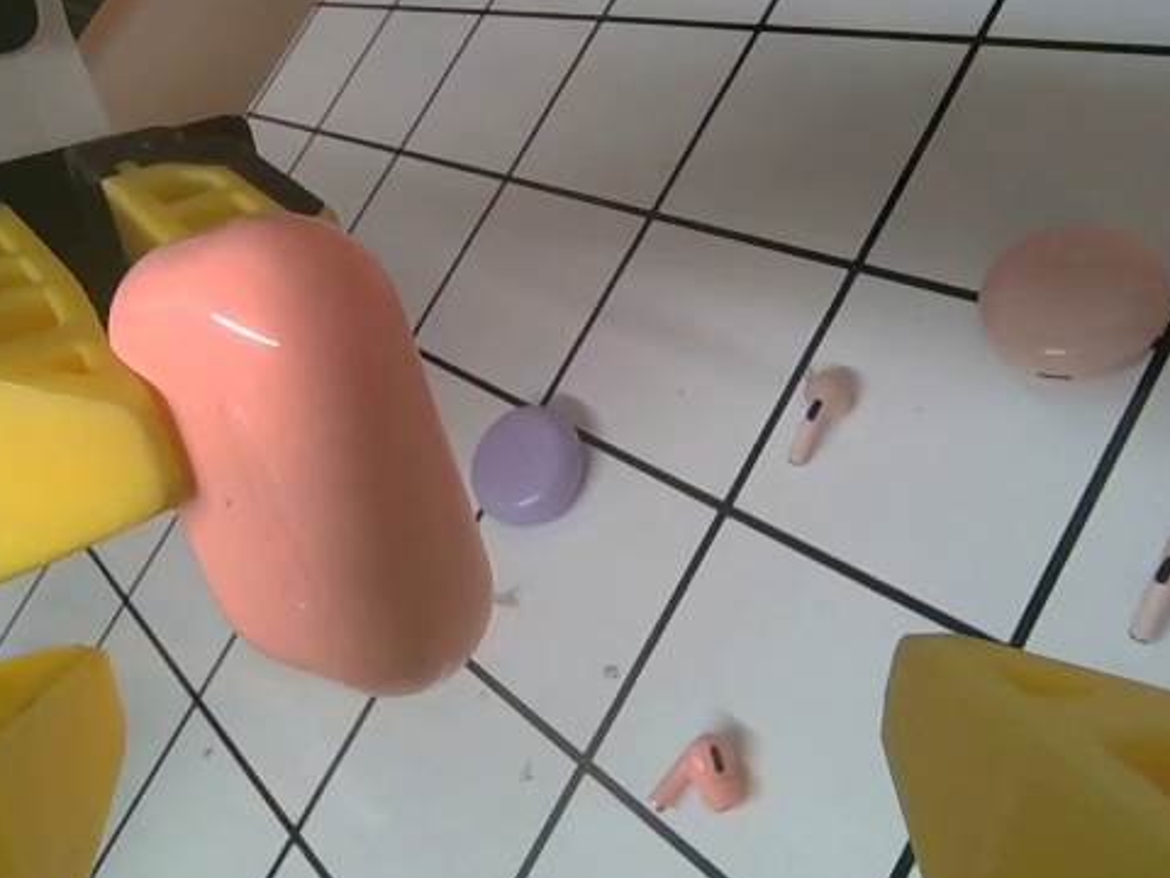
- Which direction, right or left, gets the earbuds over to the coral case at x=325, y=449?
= left
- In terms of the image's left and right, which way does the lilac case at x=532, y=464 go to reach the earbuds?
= right
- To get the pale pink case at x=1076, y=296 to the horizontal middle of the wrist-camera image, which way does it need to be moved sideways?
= left
